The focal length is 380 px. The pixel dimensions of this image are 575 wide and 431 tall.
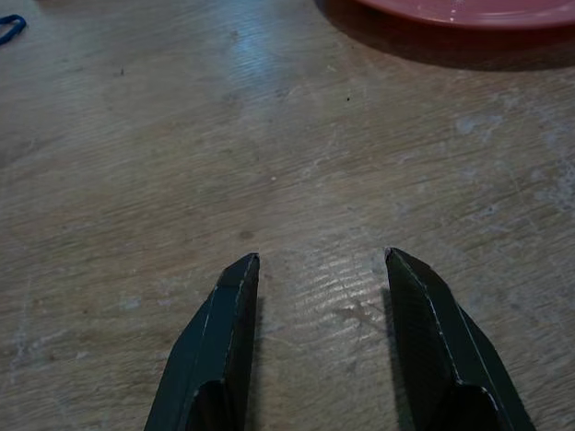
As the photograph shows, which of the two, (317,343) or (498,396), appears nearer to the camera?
(498,396)

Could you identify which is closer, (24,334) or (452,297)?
(452,297)

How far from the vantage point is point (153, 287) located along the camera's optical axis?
134 millimetres

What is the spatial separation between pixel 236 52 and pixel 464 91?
0.412ft

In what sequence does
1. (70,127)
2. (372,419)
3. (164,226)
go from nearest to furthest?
(372,419), (164,226), (70,127)

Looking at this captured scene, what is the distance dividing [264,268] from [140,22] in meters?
0.216

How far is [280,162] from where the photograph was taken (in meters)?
0.160

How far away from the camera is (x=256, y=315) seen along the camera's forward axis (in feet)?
0.401

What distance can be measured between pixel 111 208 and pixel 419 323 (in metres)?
0.131

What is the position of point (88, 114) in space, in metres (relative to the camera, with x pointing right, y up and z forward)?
(-0.107, 0.054, 0.203)

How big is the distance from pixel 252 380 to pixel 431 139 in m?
0.114

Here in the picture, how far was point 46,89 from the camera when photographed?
0.225 meters

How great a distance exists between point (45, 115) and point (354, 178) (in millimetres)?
175

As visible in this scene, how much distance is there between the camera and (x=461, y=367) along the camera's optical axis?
6.7cm

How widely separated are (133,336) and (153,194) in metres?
0.061

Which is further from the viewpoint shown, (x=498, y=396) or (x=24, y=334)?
(x=24, y=334)

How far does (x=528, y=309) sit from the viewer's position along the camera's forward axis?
0.110 metres

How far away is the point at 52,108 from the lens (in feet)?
0.698

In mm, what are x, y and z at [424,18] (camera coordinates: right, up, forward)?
(64, 92, 176)

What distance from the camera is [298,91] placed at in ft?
0.614

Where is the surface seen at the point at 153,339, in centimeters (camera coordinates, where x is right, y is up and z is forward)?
(-4.3, -4.0, 12.3)

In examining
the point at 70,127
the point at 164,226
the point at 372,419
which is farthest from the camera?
the point at 70,127

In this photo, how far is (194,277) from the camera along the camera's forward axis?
13.4 centimetres
